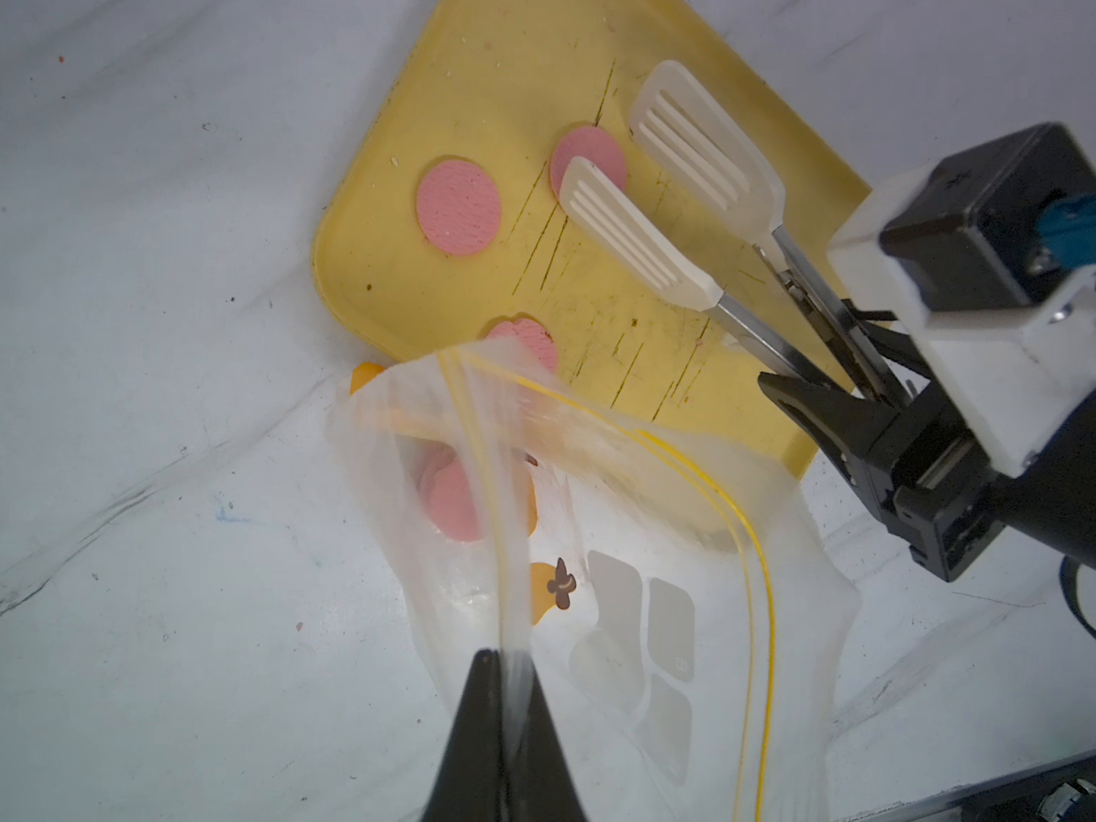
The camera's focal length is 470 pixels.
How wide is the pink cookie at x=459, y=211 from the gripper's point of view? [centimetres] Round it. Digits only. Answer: 4
